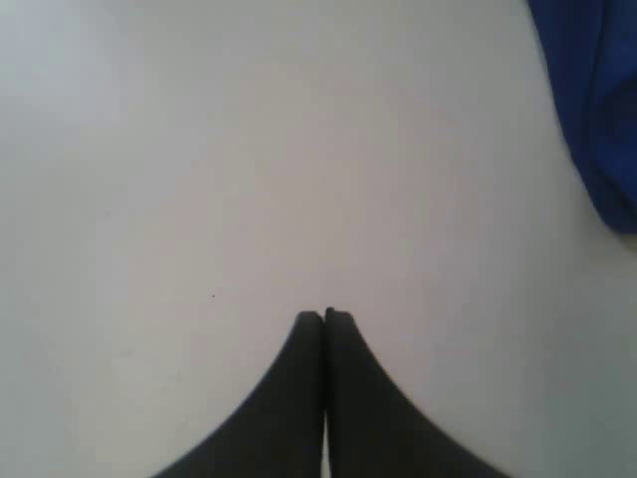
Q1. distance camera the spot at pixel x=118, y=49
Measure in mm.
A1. Looking through the camera, the spot at pixel x=118, y=49 is about 325 millimeters away.

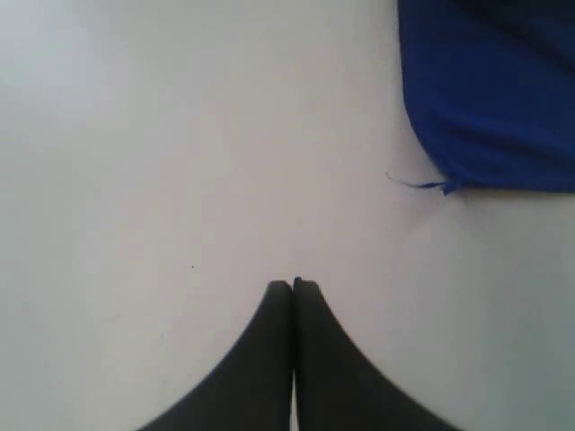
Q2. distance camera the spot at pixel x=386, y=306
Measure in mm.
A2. Looking through the camera, the spot at pixel x=386, y=306 is about 287 millimeters away.

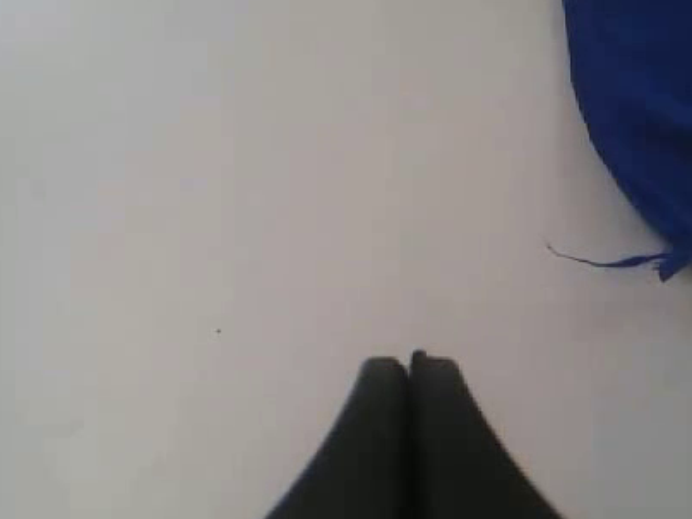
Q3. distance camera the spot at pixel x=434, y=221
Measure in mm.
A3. Looking through the camera, the spot at pixel x=434, y=221 is about 302 millimeters away.

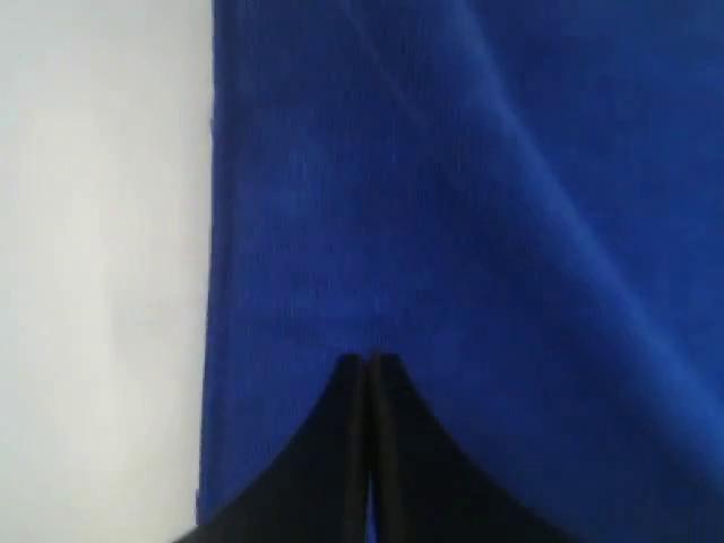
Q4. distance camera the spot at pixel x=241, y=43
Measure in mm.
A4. Looking through the camera, the spot at pixel x=241, y=43 is about 136 millimeters away.

